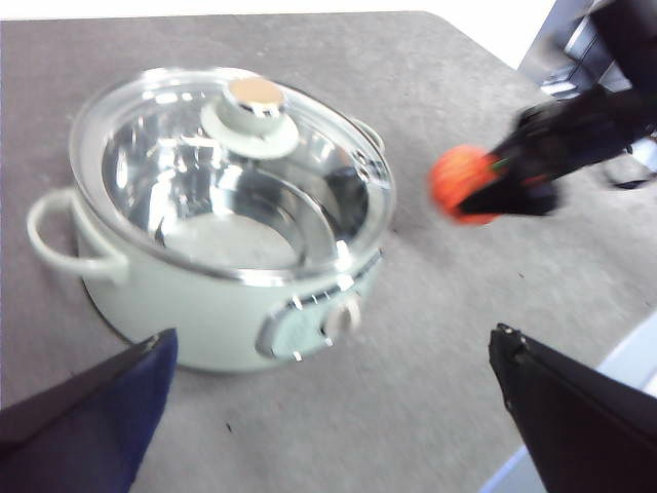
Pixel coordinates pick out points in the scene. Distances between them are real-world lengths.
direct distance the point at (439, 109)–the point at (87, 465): 80 centimeters
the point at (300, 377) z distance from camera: 40 centimeters
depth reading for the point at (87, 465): 9 centimeters
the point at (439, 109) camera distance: 80 centimeters
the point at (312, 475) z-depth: 35 centimeters
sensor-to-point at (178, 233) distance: 46 centimeters
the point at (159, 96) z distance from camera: 39 centimeters
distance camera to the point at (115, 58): 64 centimeters
